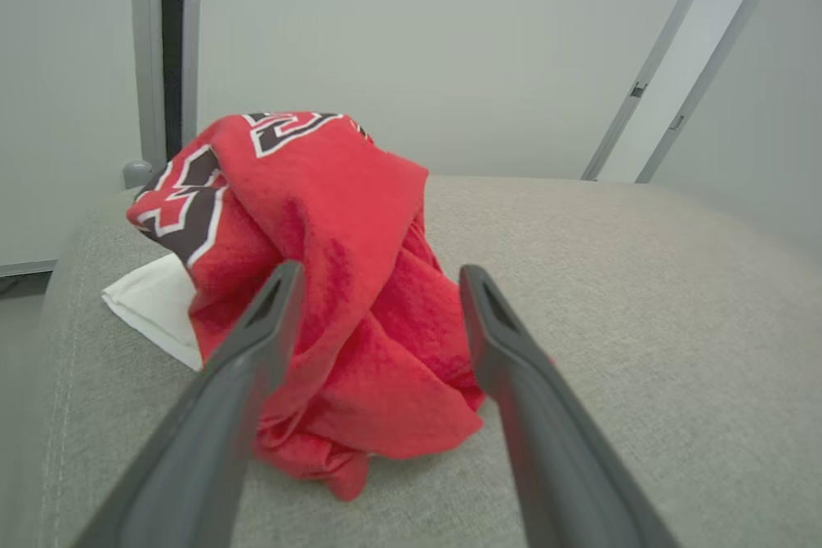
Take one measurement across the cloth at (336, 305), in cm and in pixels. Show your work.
Physical span ~ 15.1 cm
Opposite edges: (236, 115), (415, 455)
Apparent span = sqrt((415 - 236)**2 + (455 - 115)**2) = 384 px
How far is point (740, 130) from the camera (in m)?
0.89
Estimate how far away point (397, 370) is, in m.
0.13
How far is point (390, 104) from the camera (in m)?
0.71
